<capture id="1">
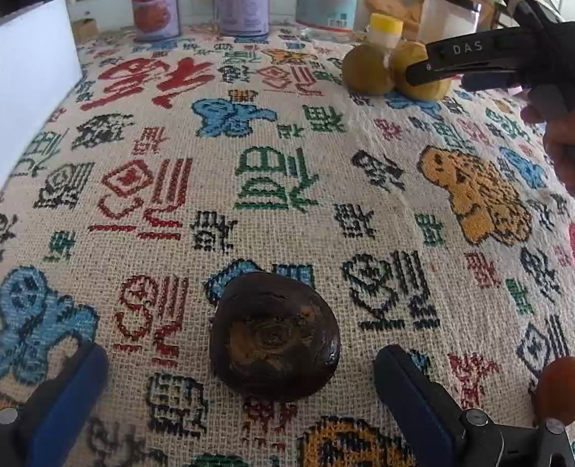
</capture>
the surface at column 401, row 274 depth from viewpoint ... 14 cm.
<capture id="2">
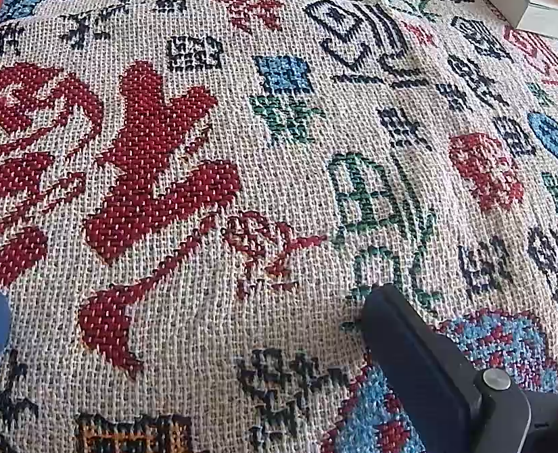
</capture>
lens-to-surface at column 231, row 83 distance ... 15 cm.
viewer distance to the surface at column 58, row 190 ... 12 cm.
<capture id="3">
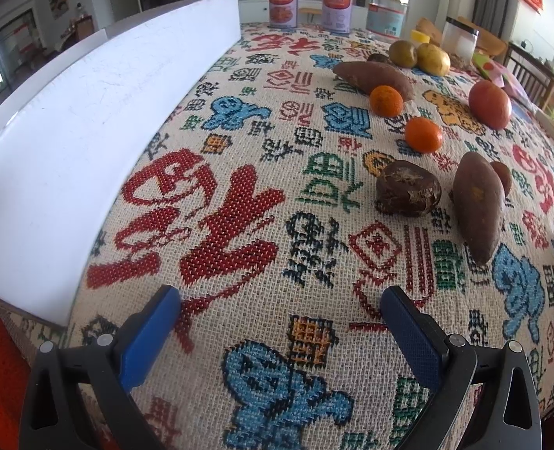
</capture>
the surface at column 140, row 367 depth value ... 6 cm.
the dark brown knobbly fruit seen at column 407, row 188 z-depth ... 11 cm.
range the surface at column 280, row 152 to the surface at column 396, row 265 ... 10 cm.
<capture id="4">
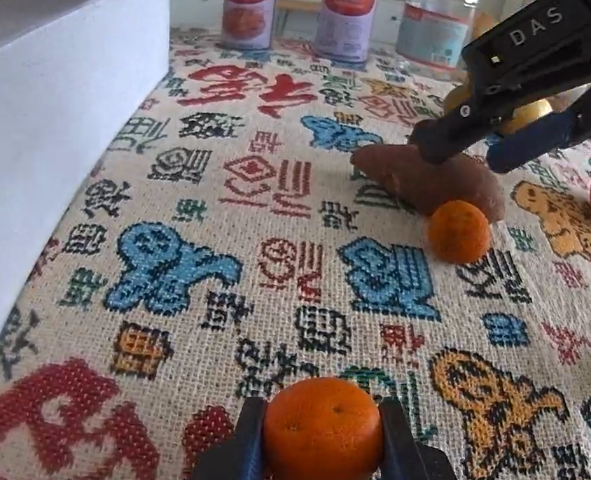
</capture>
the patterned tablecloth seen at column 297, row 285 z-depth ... 18 cm.
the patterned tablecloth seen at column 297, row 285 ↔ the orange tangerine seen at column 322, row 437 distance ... 9 cm.
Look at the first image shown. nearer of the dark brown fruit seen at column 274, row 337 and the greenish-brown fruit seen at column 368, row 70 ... The dark brown fruit.
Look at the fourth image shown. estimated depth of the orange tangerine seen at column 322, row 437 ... 9 cm.
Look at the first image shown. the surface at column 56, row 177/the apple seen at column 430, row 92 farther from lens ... The apple seen at column 430, row 92.
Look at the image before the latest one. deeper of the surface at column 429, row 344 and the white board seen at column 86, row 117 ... The white board seen at column 86, row 117.
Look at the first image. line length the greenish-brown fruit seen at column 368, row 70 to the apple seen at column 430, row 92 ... 7 cm.
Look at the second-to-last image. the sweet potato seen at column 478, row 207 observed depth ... 10 cm.
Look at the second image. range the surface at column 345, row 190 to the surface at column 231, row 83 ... 6 cm.
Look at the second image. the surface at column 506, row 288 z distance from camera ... 13 cm.
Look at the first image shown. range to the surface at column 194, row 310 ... 12 cm.
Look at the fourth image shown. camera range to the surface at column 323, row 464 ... 9 cm.
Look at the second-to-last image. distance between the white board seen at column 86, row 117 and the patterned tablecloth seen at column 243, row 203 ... 11 cm.
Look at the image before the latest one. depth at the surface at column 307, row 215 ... 13 cm.
